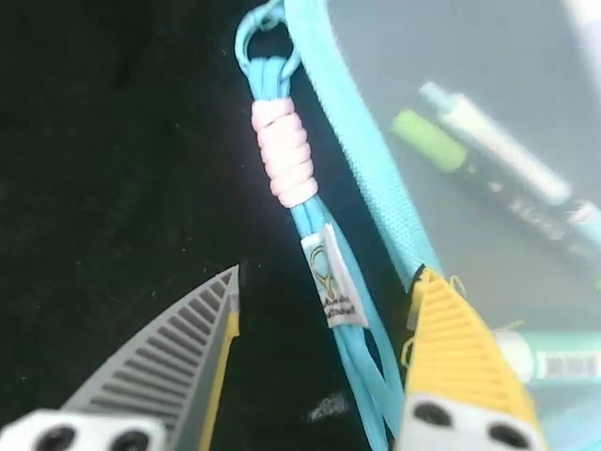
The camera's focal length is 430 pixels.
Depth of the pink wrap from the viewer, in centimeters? 12.9 cm
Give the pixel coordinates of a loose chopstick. No loose chopstick visible
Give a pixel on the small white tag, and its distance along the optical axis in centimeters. (335, 278), 13.3 cm
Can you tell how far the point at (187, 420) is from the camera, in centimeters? 8.3 cm
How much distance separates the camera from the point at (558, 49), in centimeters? 15.3 cm
